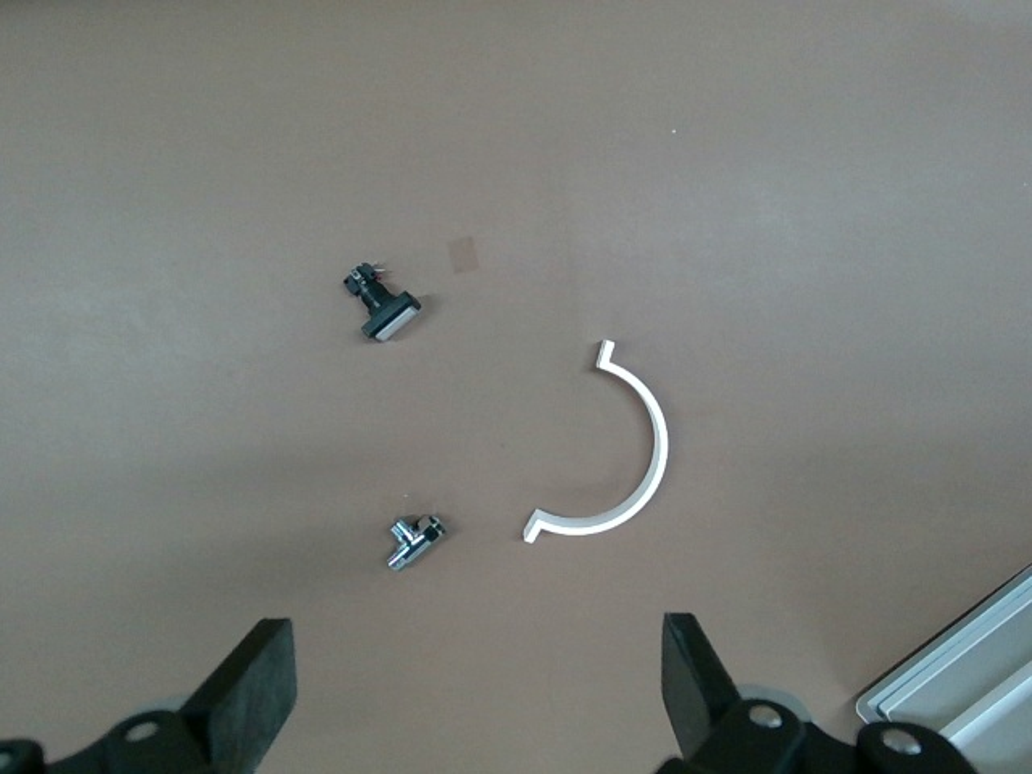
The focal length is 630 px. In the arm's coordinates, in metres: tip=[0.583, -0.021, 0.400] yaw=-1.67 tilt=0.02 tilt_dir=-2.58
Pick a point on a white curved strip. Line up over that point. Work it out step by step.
White curved strip: pixel (615, 516)
Going straight down, the gripper lands at: (504, 415)
Gap right in the picture ≈ 0.099 m
Gap up in the picture ≈ -0.094 m
Picture right, in the arm's axes = (cos(yaw), sin(yaw)) = (cos(-1.67), sin(-1.67)) = (-0.099, -0.995)
Picture up, in the arm's axes = (-sin(yaw), cos(yaw)) = (0.995, -0.099)
Move = gap right · picture right + gap up · picture up = 0.099 · (-0.099, -0.995) + (-0.094) · (0.995, -0.099) = (-0.103, -0.089) m
Goal = tip + move = (0.583, -0.021) + (-0.103, -0.089) = (0.480, -0.110) m
Distance to move = √((-0.103)² + (-0.089)²) = 0.136 m
Already lined up (within 0.02 m)? 0.136 ≥ 0.02, so no
